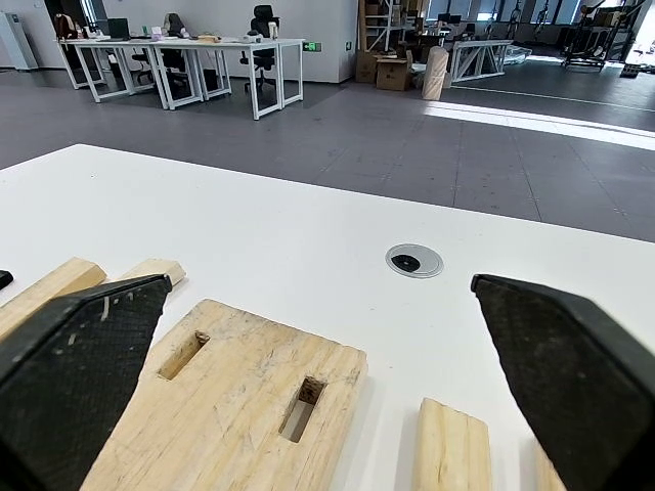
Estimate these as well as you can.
Guess how far the surface at <513, 262> is from the lens. 32.4 cm
In terms of distance from the camera, does the surface at <374, 314> exceed the surface at <55, 181>? Return a boolean. False
Compute the depth of the surface at <549, 292> in camera coordinates. 6.8 cm
